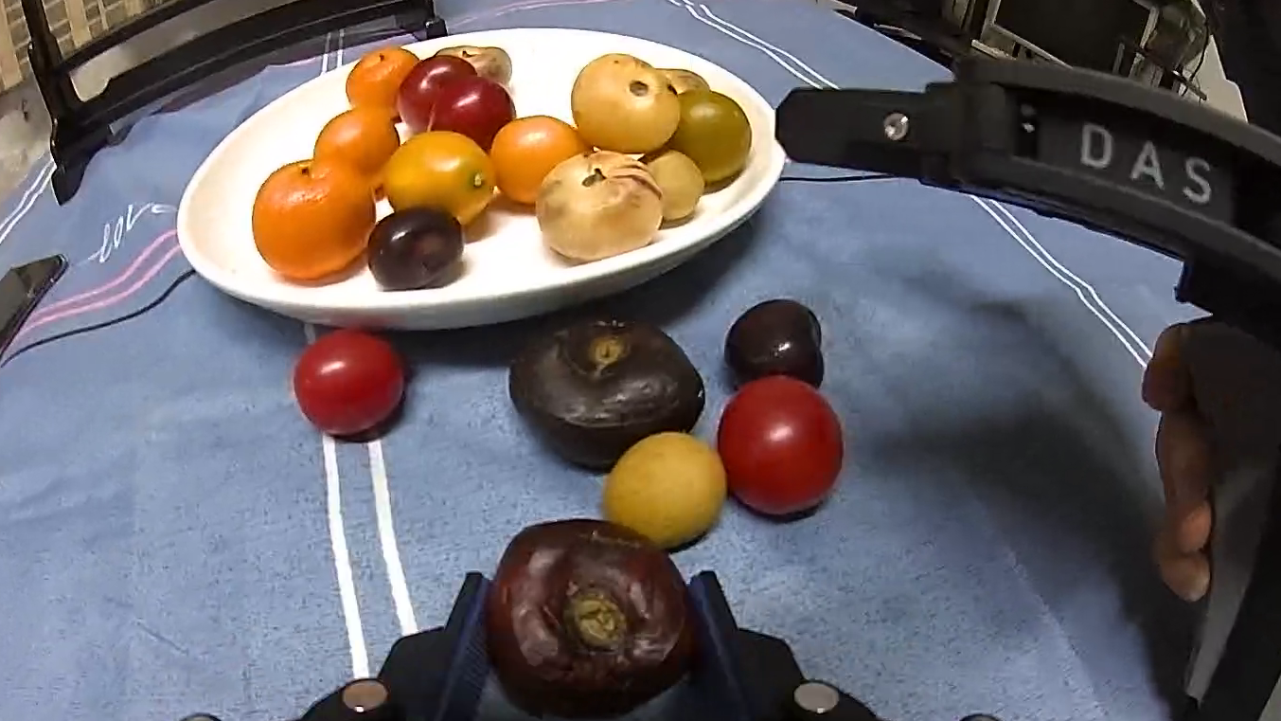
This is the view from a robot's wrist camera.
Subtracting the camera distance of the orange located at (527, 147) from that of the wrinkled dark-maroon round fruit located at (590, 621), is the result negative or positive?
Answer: negative
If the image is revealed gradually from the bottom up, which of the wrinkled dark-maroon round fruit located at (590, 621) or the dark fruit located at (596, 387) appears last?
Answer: the dark fruit
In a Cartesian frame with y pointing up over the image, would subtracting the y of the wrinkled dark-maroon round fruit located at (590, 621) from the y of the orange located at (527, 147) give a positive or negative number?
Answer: positive
